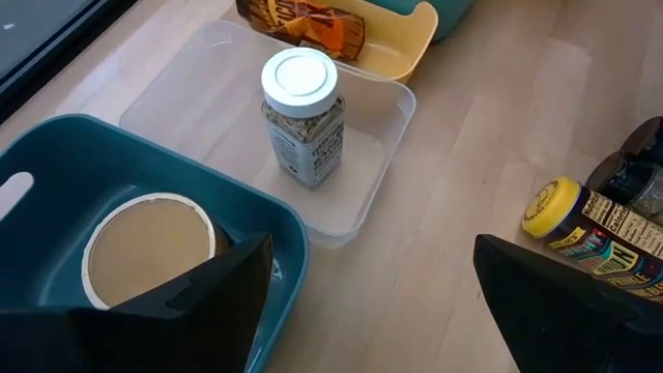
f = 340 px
Input: Estimate the distance from the camera to pixel (x=334, y=261). No need to be exact. Don't use digits.
Output: two hundred sixty-four millimetres
Input: Pixel (x=369, y=326) or pixel (x=259, y=268): which one is farther away from the camera?
Output: pixel (x=369, y=326)
Input: Between pixel (x=635, y=199) and the teal tray at (x=41, y=155), how far is it? No need to be exact. Don't use digits.
Output: four hundred twenty-three millimetres
Input: Is the separation between the teal tray at (x=41, y=155) and the camera under 500 millimetres? (yes/no)
Output: yes
Input: Which would the camera see as farther away: pixel (x=357, y=29) or pixel (x=635, y=199)?
Output: pixel (x=357, y=29)
Input: Give an estimate of the distance between pixel (x=259, y=268) and pixel (x=369, y=326). No need to be exact. Don't use digits.
Output: one hundred seventy-nine millimetres
